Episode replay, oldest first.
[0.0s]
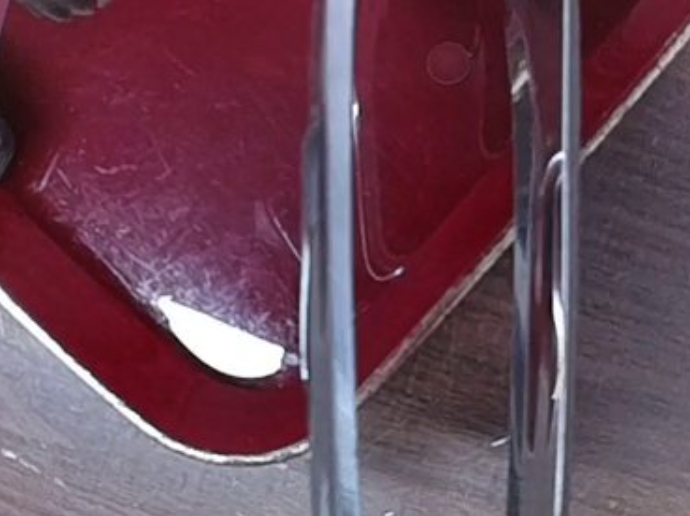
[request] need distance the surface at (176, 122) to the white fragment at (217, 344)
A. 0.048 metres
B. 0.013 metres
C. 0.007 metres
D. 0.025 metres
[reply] A
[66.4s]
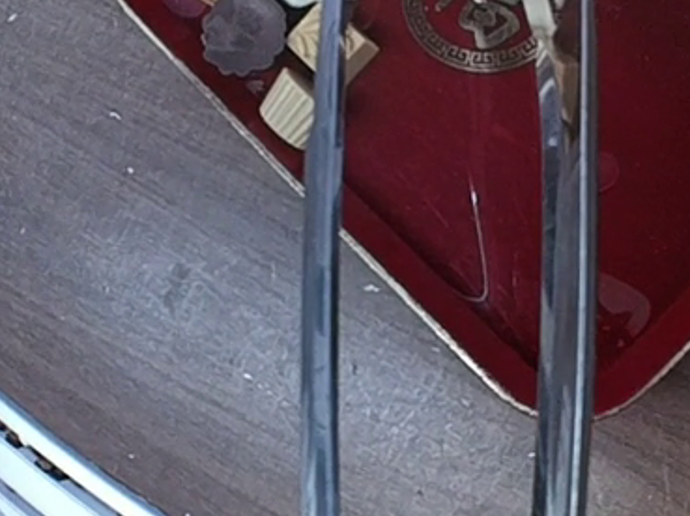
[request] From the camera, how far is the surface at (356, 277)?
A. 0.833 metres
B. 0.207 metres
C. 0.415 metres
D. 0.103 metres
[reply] B
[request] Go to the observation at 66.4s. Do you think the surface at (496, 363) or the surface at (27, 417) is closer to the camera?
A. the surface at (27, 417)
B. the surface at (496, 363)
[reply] B
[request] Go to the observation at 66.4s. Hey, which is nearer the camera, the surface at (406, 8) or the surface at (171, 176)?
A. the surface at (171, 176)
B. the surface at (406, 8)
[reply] B
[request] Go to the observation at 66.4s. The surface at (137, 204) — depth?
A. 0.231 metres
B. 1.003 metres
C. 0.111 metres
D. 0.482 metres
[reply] A
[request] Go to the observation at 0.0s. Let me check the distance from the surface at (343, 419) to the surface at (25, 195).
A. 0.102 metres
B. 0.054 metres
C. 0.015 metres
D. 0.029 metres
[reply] A
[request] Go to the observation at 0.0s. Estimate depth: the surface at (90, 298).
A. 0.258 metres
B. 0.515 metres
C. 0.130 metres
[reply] C
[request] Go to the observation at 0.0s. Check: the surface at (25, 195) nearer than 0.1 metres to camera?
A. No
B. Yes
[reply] A
